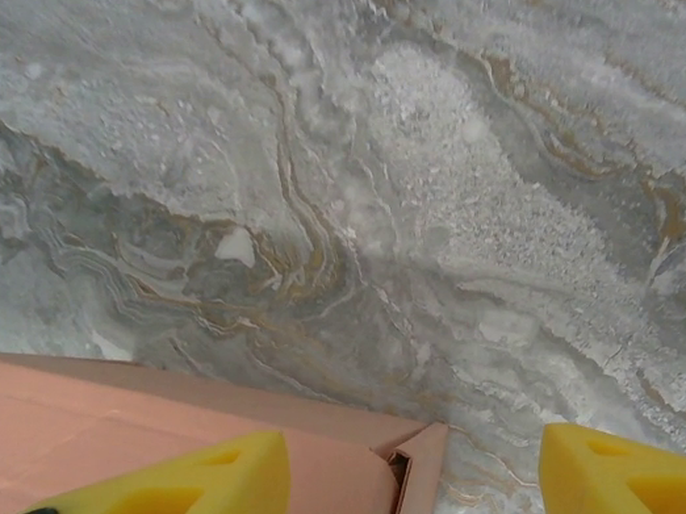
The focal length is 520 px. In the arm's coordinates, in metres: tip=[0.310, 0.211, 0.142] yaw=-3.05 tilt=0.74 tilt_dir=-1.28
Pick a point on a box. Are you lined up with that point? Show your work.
Box: pixel (71, 423)
Spot straight below the gripper: (469, 423)
Error right in the image ≈ -0.091 m
Error up in the image ≈ 0.005 m
Image right, in the arm's axes = (cos(yaw), sin(yaw)) = (cos(-3.05), sin(-3.05)) = (-0.996, -0.091)
Image up, in the arm's axes = (-sin(yaw), cos(yaw)) = (0.091, -0.996)
Move = error right × image right + error up × image up = -0.091 × (-0.996, -0.091) + 0.005 × (0.091, -0.996) = (0.091, 0.003) m
Target = tip + move = (0.310, 0.211) + (0.091, 0.003) = (0.401, 0.214) m
Distance to move = √(0.091² + 0.003²) = 0.091 m
Lined up (within 0.02 m)? 0.091 ≥ 0.02, so no
